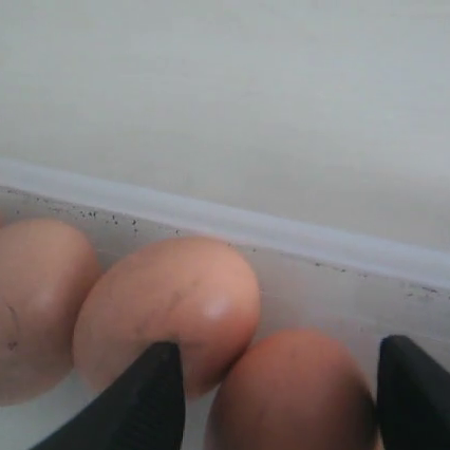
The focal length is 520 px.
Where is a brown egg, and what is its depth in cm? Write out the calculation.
Pixel: (292, 435)
Edge pixels: (209, 418), (374, 418)
Apparent size = 374 - 209 = 165 px
Real size: about 3.7 cm
Depth = focal length * real size / apparent size = 520 * 3.7 / 165 = 11.7 cm
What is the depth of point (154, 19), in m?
0.188
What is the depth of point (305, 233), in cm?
16.5
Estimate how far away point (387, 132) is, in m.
0.162
